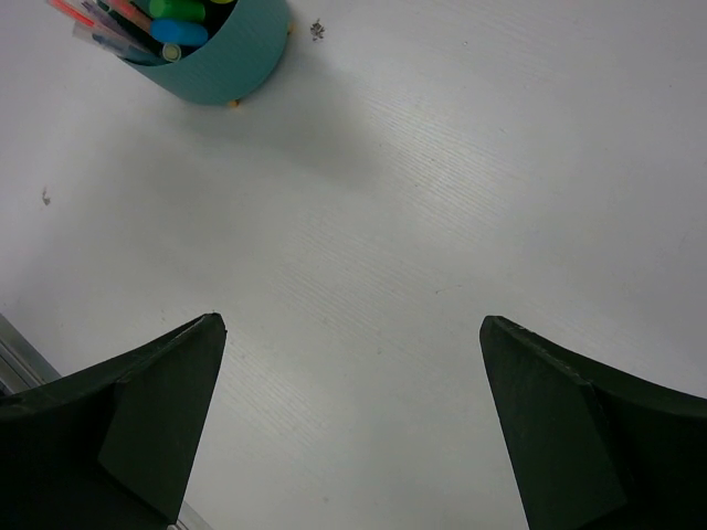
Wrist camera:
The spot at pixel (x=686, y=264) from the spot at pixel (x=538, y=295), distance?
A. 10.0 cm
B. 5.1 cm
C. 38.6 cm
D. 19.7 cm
A
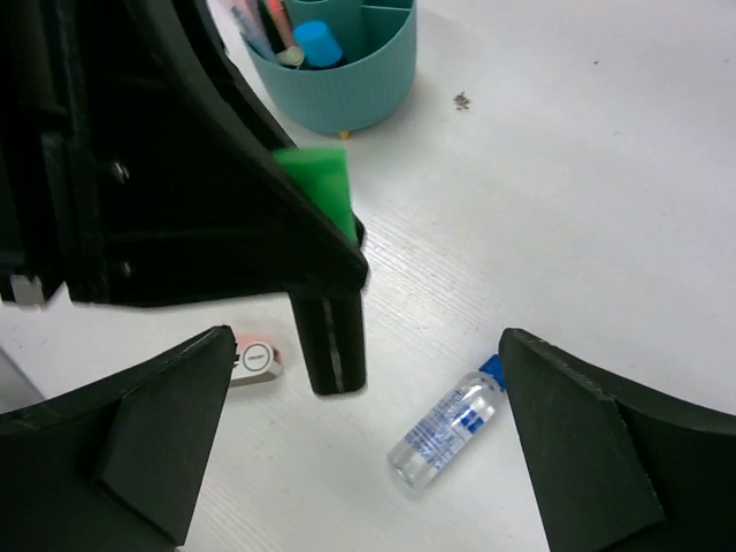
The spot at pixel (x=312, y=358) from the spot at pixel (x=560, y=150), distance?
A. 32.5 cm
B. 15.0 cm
A
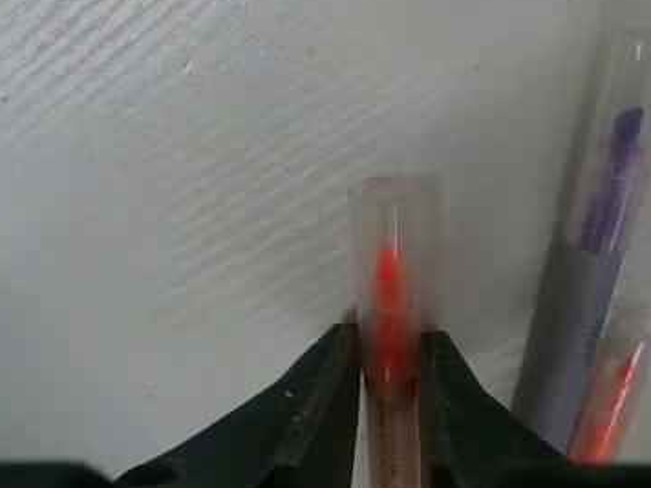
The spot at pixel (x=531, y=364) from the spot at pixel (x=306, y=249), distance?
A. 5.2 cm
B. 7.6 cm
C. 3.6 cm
A
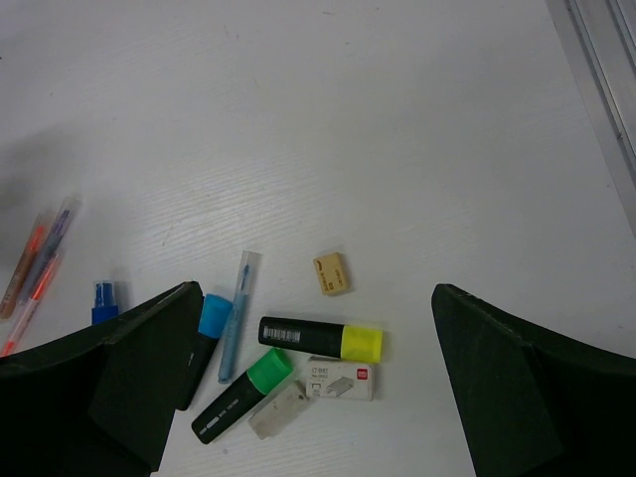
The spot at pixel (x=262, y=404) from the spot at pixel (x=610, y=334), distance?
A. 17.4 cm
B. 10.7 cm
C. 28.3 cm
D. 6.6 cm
C
